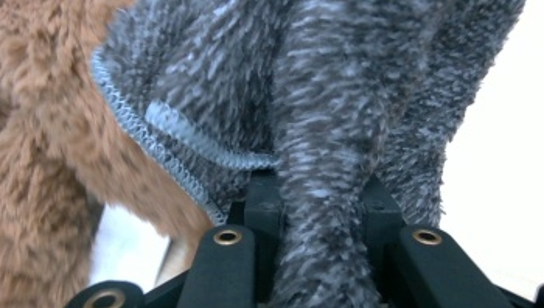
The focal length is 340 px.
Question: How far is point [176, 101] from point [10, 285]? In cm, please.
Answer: Roughly 12.7 cm.

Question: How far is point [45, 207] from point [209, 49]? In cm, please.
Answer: Roughly 11.7 cm.

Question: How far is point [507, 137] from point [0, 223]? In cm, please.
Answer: Roughly 27.4 cm.

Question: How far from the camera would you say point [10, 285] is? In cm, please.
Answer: Roughly 14.4 cm.

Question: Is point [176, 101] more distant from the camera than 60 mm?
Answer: Yep.

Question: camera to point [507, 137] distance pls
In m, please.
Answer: Roughly 0.208 m.

